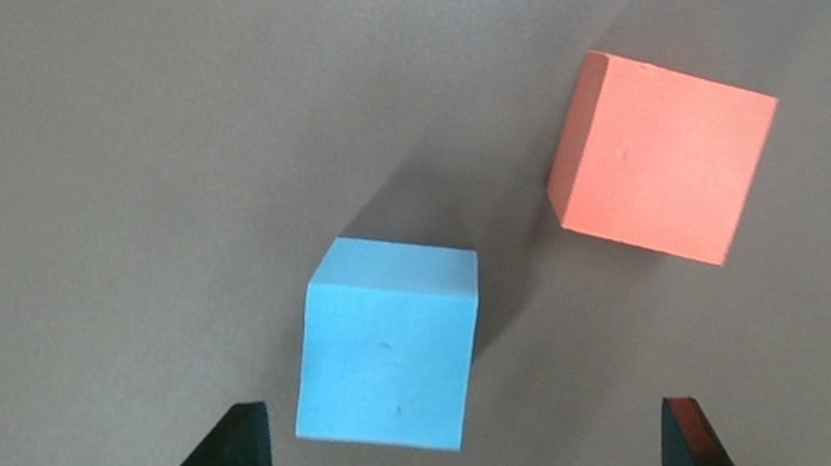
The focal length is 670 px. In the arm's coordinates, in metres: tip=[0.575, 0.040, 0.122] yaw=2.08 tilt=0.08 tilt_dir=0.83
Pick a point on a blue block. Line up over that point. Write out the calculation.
Blue block: pixel (389, 337)
Spot straight below the gripper: (471, 295)
Gap right in the picture: about -0.029 m
Gap up in the picture: about -0.013 m
Picture right, in the arm's axes = (cos(yaw), sin(yaw)) = (cos(2.08), sin(2.08)) = (-0.487, 0.873)
Picture up, in the arm's axes = (-sin(yaw), cos(yaw)) = (-0.873, -0.487)
Move = gap right * picture right + gap up * picture up = -0.029 * (-0.487, 0.873) + (-0.013) * (-0.873, -0.487) = (0.025, -0.019) m
New position = tip + move = (0.575, 0.040) + (0.025, -0.019) = (0.600, 0.021) m
Length of the move = sqrt(0.025^2 + (-0.019)^2) = 0.031 m
Lined up already (within 0.02 m)? 0.031 >= 0.02, so no
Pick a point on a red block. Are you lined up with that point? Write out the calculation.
Red block: pixel (661, 145)
Spot straight below the gripper: (471, 295)
Gap right in the picture: about 0.066 m
Gap up in the picture: about 0.053 m
Picture right, in the arm's axes = (cos(yaw), sin(yaw)) = (cos(2.08), sin(2.08)) = (-0.487, 0.873)
Picture up, in the arm's axes = (-sin(yaw), cos(yaw)) = (-0.873, -0.487)
Move = gap right * picture right + gap up * picture up = 0.066 * (-0.487, 0.873) + 0.053 * (-0.873, -0.487) = (-0.078, 0.032) m
New position = tip + move = (0.575, 0.040) + (-0.078, 0.032) = (0.497, 0.072) m
Length of the move = sqrt((-0.078)^2 + 0.032^2) = 0.084 m
Lined up (within 0.02 m)? 0.084 >= 0.02, so no
